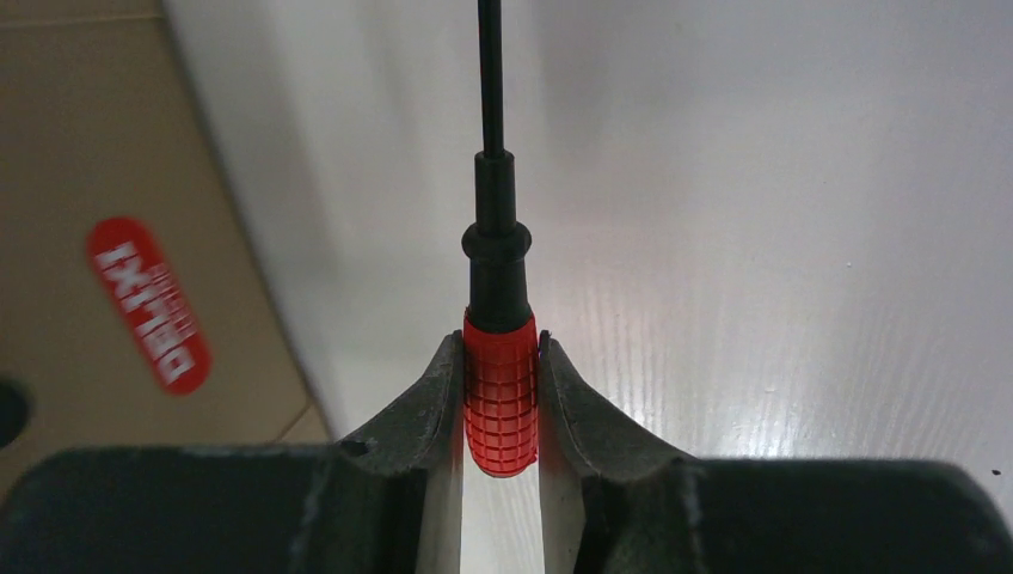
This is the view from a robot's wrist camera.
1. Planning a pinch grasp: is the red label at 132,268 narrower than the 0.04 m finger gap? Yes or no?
Yes.
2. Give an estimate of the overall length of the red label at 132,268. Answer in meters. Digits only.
0.077
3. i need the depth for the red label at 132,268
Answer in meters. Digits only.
0.193
